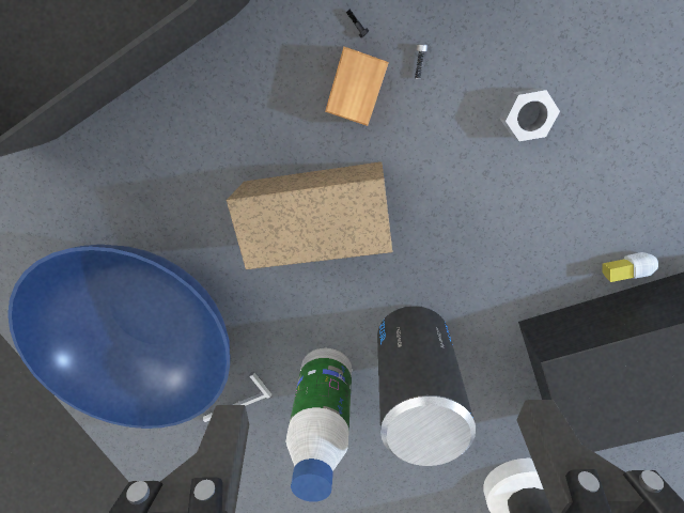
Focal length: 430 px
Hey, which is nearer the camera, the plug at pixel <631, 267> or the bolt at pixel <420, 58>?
bolt
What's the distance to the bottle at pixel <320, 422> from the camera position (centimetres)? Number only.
34.0
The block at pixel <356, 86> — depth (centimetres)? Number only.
30.0
